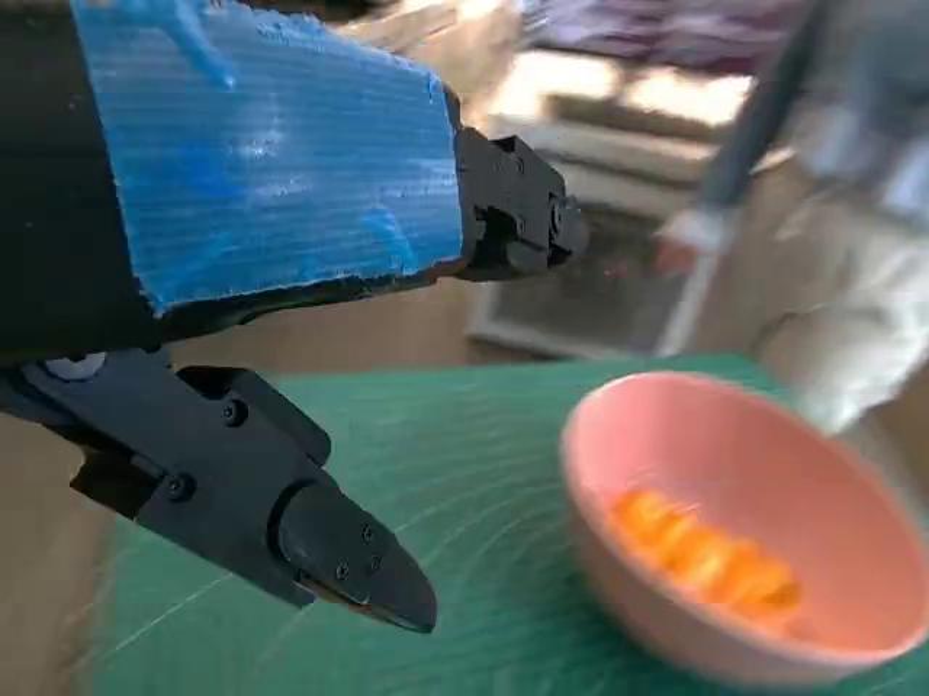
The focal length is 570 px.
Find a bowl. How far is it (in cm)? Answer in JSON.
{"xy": [694, 438], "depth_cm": 39.7}
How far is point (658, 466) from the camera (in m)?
0.401
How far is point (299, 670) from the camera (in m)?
0.278
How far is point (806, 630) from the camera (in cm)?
31.5
